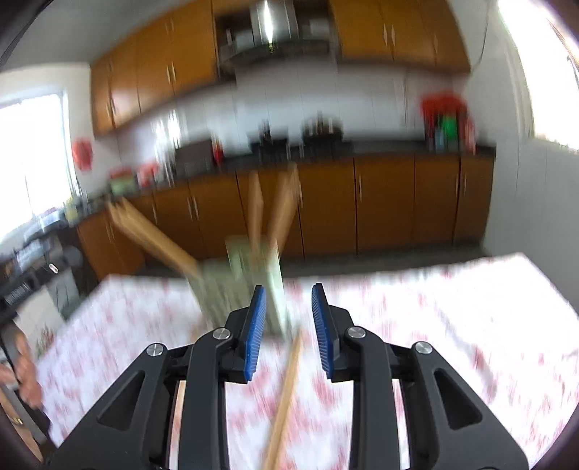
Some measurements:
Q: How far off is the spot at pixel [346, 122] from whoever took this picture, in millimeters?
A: The spot at pixel [346, 122] has a depth from the camera of 1666 millimeters.
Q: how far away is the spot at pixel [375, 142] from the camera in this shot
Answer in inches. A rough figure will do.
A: The distance from the camera to the spot at pixel [375, 142] is 64 inches.
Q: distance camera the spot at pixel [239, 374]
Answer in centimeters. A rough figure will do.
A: Seen from the camera, the spot at pixel [239, 374] lies at a depth of 6 centimeters.
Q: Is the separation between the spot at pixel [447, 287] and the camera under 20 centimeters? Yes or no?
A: no
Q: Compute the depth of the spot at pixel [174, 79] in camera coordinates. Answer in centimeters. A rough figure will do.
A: From the viewpoint of this photo, the spot at pixel [174, 79] is 130 centimeters away.
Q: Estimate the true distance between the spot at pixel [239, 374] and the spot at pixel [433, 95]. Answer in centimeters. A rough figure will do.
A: Going straight from the spot at pixel [239, 374] to the spot at pixel [433, 95] covers 229 centimeters.
